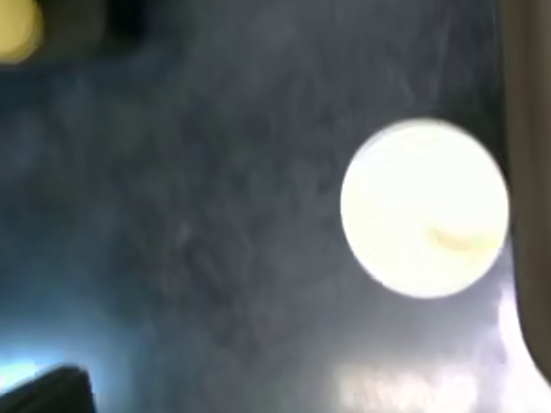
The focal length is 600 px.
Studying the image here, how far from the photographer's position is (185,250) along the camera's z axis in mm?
423

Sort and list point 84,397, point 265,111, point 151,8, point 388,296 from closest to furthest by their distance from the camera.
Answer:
point 84,397
point 388,296
point 265,111
point 151,8

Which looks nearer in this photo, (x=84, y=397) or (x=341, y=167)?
(x=84, y=397)

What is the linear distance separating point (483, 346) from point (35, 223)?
345 mm

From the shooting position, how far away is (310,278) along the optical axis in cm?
37.7

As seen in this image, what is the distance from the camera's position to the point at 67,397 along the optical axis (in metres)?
0.10

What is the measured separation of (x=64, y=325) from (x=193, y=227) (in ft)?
0.46

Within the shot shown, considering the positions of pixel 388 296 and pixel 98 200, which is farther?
pixel 98 200

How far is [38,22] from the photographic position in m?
0.48

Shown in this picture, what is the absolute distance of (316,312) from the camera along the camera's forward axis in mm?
376

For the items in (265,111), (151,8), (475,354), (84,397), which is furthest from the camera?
(151,8)

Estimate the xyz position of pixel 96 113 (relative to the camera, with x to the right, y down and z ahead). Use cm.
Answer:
(-12.5, -6.7, 45.4)

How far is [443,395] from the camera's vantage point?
33.8cm

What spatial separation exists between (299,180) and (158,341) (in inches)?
6.21

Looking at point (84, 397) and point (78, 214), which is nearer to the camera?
point (84, 397)

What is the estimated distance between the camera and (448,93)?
0.33m

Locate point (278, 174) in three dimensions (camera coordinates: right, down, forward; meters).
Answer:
(0.003, -0.020, 0.386)

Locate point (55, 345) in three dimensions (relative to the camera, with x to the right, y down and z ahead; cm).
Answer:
(-16.2, 10.5, 48.3)

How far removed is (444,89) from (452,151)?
9.2cm

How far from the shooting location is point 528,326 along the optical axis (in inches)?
13.23

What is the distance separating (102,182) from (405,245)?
0.27 meters

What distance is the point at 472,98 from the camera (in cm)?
32.3

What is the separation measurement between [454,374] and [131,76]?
0.970 feet
